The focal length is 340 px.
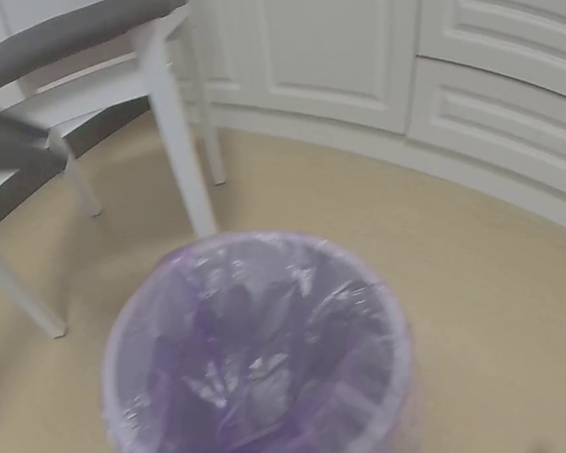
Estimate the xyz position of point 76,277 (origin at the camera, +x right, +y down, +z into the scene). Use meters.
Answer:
(-0.438, 0.087, 0.658)

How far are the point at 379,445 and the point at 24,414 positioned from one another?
58.1cm

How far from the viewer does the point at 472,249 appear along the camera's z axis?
0.614m

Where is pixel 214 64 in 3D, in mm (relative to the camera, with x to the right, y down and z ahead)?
(-176, -449, 936)

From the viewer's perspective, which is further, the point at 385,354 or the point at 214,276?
the point at 214,276

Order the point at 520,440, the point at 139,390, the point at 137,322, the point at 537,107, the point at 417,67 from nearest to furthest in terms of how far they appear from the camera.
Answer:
the point at 139,390 → the point at 137,322 → the point at 520,440 → the point at 537,107 → the point at 417,67

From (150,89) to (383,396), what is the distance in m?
0.345

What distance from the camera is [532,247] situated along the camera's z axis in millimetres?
610

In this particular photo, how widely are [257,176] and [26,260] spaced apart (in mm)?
611

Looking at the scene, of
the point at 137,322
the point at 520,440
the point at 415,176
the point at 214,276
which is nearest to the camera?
the point at 137,322

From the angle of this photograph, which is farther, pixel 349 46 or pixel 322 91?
pixel 322 91

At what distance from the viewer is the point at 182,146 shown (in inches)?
15.09

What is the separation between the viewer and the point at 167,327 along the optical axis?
272 millimetres

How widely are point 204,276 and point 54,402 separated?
0.402 metres

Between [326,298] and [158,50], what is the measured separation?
0.917 feet

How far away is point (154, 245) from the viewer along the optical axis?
2.297 feet

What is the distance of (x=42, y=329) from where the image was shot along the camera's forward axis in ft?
1.836

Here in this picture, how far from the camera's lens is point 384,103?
75.8 cm

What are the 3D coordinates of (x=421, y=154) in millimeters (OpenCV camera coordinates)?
(312, -175, 790)

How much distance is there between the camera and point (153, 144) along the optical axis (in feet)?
3.526

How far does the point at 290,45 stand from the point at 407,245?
520 mm

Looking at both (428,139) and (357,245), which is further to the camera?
(428,139)

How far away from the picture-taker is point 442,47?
615 mm
